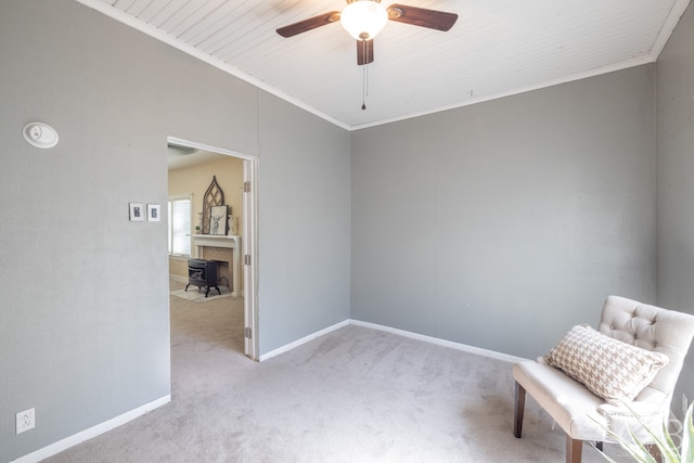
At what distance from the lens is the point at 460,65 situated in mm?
2648

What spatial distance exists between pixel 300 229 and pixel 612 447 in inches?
119

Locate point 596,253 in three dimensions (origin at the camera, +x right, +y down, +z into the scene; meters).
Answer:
(2.23, 0.19, 2.75)

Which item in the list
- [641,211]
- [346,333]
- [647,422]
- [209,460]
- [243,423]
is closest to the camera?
[647,422]

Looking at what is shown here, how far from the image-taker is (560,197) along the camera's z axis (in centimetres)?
290

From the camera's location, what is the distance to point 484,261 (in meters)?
3.29

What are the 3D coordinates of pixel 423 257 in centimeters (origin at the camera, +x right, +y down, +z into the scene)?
(91, 31, 367)

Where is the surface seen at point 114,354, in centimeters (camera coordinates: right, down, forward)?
(-156, 82, 207)

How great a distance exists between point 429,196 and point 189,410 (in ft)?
10.0

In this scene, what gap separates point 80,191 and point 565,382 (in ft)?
10.1

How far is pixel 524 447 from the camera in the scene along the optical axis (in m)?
1.91

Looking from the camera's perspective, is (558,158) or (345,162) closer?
(558,158)

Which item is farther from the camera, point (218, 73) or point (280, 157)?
point (280, 157)

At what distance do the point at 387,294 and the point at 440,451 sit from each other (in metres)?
2.15

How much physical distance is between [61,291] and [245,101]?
80.5 inches

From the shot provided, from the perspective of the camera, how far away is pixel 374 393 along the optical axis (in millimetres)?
2518

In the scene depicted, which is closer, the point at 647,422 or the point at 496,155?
the point at 647,422

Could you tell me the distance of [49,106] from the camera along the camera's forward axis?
179cm

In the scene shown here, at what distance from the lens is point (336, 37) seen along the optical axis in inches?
89.8

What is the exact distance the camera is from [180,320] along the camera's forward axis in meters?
4.40

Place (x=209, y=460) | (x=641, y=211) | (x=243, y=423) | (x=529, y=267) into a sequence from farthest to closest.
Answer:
(x=529, y=267) > (x=641, y=211) > (x=243, y=423) > (x=209, y=460)

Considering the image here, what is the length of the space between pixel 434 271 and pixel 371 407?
1.74 meters

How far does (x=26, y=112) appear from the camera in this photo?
1707 mm
